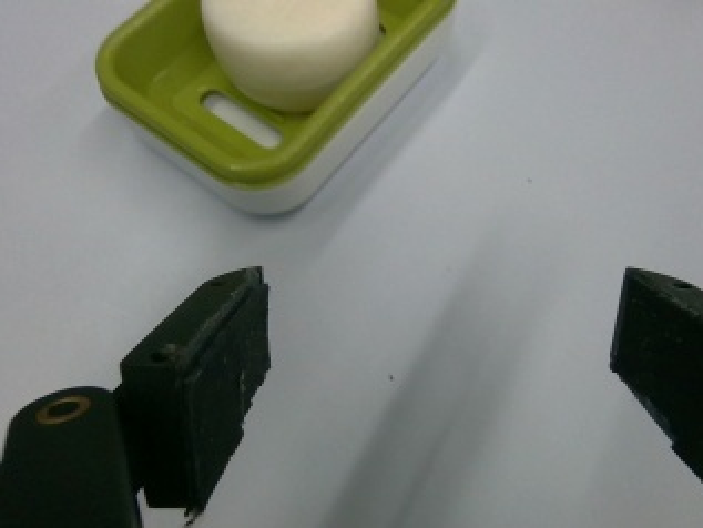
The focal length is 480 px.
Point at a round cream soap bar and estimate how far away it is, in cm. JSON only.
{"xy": [289, 45], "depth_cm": 16.5}
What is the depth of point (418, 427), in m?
0.167
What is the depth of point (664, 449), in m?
0.166
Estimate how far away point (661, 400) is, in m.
0.081
